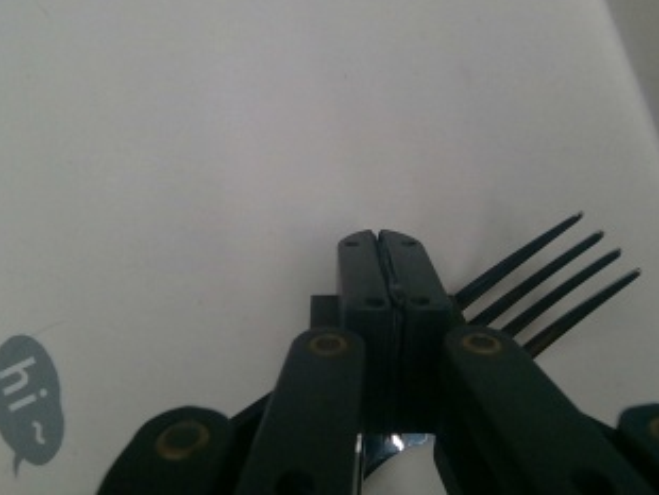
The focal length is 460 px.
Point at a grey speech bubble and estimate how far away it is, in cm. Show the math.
Pixel: (22, 383)
Endpoints: (7, 341), (47, 462)
Apparent span = √((47 - 7)² + (462 - 341)²) = 127 px
Physical span ≈ 3.2 cm
Depth = focal length × physical span / apparent span = 460 × 3.2 / 127 = 11.6 cm
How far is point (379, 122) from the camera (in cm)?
12.2
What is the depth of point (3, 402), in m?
0.117
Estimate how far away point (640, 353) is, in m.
0.113
